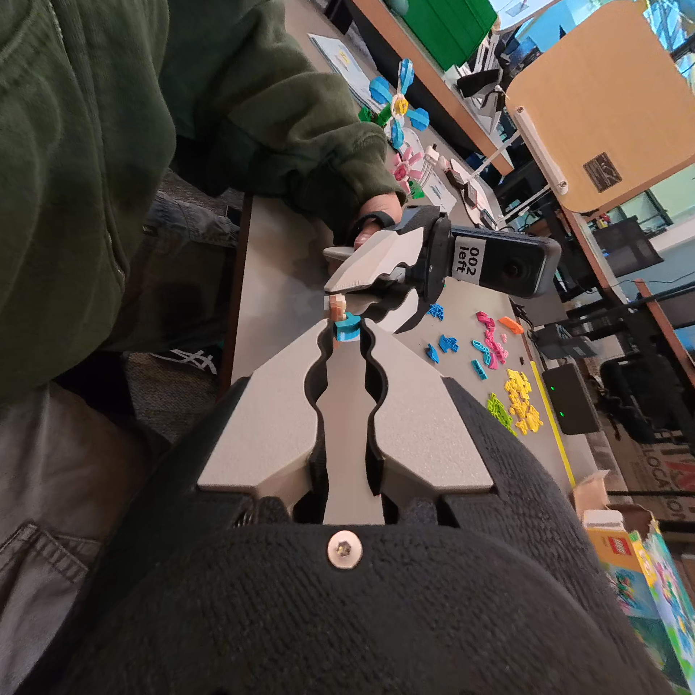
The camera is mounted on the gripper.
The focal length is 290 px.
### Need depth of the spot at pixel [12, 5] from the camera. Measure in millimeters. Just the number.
98

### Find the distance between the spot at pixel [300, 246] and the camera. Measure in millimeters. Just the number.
297

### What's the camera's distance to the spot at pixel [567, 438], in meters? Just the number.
0.558

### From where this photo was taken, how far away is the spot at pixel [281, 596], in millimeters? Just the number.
45

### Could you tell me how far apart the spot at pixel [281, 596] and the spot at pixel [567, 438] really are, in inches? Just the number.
26.9

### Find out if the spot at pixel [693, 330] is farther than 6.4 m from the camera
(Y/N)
N

